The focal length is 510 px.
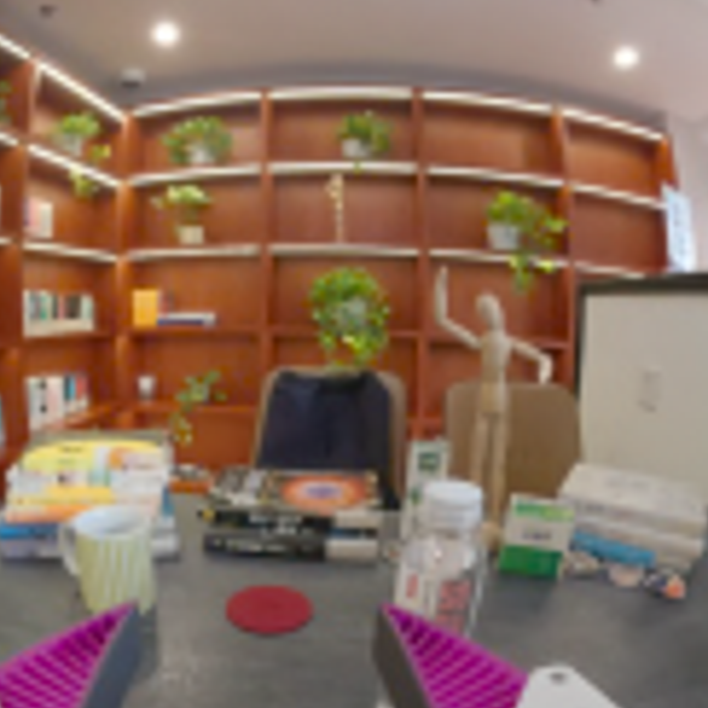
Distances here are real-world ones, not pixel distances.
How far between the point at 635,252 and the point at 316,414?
2.316 m

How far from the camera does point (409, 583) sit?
288mm

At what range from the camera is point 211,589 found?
0.488 m

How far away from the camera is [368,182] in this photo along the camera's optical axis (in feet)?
8.598

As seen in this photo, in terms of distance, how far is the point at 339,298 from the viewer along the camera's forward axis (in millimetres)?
2402

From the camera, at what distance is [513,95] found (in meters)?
2.419

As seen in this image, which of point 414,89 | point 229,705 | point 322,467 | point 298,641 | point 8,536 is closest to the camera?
point 229,705

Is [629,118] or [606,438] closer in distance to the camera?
[606,438]

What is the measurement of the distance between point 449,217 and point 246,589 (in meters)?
2.433

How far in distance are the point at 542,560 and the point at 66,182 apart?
9.060ft

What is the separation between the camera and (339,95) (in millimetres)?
2430

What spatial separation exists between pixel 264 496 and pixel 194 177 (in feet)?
7.550

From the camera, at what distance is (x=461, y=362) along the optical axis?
2.685 m

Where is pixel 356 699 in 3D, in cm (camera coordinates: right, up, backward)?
(1.5, -27.0, -33.6)

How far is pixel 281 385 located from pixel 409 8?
182.5cm

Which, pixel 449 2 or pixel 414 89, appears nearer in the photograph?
pixel 449 2

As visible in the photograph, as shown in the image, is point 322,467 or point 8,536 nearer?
point 8,536

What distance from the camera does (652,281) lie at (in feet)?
3.365

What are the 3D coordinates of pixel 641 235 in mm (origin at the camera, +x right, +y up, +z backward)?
(1715, 725, -2542)

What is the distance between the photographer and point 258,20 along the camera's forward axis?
1.962 metres

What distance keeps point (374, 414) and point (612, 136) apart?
247.1 centimetres

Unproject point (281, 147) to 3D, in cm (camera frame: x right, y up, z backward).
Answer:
(-35.1, 113.5, -260.2)

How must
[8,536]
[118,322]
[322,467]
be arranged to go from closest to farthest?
[8,536], [322,467], [118,322]
